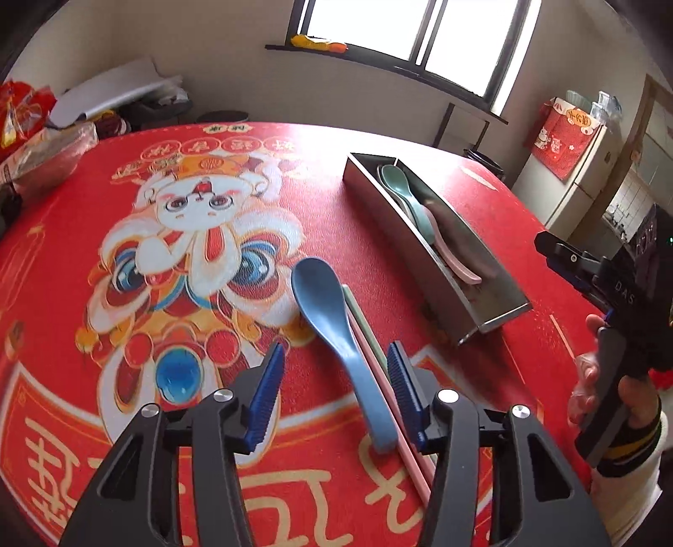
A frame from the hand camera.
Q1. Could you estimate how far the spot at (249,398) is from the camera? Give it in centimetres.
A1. About 7.7 cm

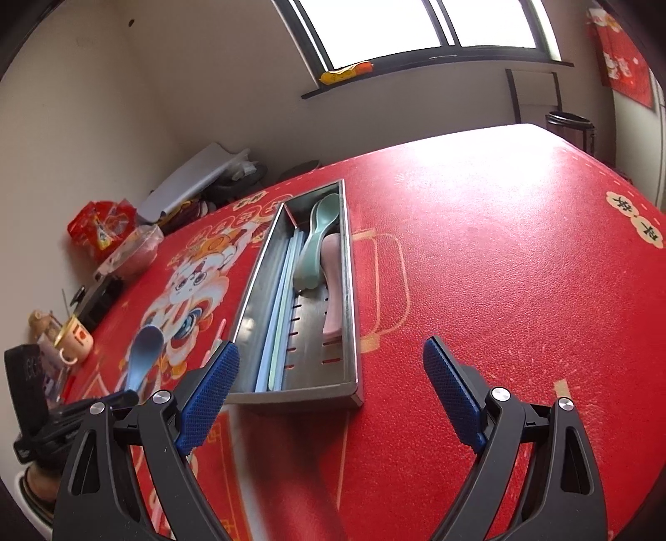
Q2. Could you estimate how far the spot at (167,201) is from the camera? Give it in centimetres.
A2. About 94.3 cm

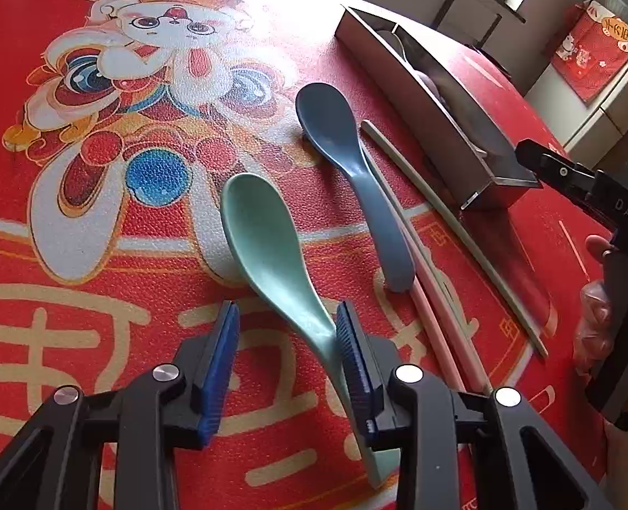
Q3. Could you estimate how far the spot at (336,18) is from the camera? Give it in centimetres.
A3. About 39.5 cm

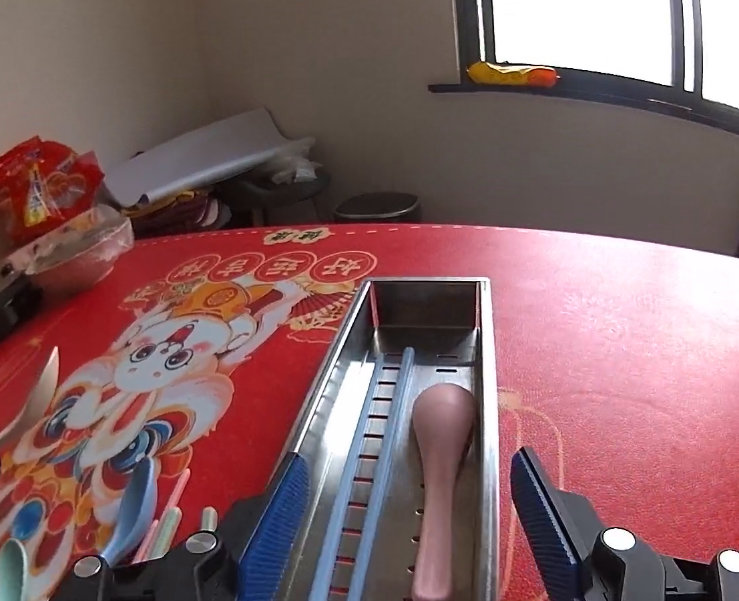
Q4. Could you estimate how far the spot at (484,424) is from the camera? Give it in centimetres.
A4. About 17.5 cm

